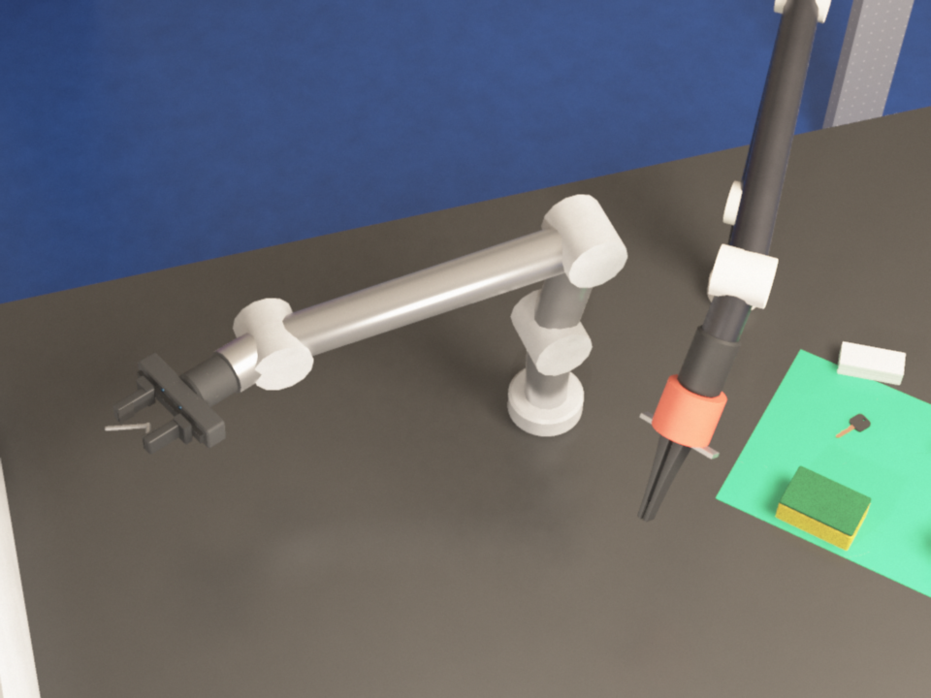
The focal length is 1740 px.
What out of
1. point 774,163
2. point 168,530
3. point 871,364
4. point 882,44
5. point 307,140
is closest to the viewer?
point 774,163

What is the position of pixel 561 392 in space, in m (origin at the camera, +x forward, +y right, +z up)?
(2.249, 0.123, -0.056)

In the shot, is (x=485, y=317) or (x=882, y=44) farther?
(x=882, y=44)

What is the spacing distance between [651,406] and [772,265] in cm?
47.3

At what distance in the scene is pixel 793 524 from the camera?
7.220 ft

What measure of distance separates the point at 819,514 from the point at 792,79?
21.24 inches

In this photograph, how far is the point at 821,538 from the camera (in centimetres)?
218.9

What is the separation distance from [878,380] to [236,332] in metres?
0.87

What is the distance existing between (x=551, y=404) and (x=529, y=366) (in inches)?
2.76

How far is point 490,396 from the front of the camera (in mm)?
2327

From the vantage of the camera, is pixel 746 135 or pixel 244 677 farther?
pixel 746 135

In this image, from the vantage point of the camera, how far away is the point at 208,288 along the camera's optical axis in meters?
2.44

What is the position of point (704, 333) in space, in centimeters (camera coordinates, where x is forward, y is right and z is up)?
(192.1, 26.4, 1.8)

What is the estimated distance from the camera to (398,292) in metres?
2.07

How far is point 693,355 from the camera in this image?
1.93 m

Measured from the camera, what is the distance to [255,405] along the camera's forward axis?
231.2 centimetres

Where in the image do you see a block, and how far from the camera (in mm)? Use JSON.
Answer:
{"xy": [871, 363], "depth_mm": 2340}

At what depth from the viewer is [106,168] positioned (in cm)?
365.0

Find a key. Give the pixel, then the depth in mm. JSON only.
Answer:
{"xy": [855, 425], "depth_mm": 2299}
